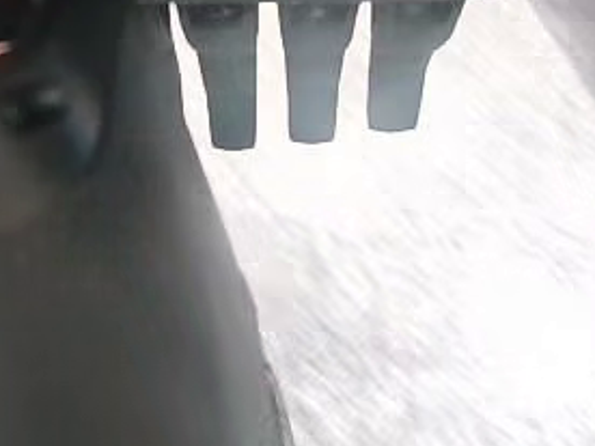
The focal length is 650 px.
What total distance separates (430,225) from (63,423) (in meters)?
0.407

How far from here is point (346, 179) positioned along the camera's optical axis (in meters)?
0.461

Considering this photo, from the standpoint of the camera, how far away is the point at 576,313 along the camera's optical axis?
0.449 meters

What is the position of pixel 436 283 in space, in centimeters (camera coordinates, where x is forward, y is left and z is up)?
(44.6, -9.1, -4.0)

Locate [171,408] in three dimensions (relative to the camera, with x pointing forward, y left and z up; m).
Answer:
(0.070, 0.014, -0.020)

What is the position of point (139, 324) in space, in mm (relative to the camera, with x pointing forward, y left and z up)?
(63, 16, -10)

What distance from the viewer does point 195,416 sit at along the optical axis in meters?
0.073

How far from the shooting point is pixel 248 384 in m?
0.082

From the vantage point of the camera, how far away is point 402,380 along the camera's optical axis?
1.400ft

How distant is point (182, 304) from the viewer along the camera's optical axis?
6.6cm

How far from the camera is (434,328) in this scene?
43.8cm

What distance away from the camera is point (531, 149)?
482 millimetres

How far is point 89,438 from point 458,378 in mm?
388

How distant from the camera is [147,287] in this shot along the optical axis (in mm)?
62

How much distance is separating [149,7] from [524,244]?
0.433m

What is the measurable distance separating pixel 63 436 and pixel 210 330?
1.9 centimetres

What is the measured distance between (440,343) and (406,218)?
0.086 m
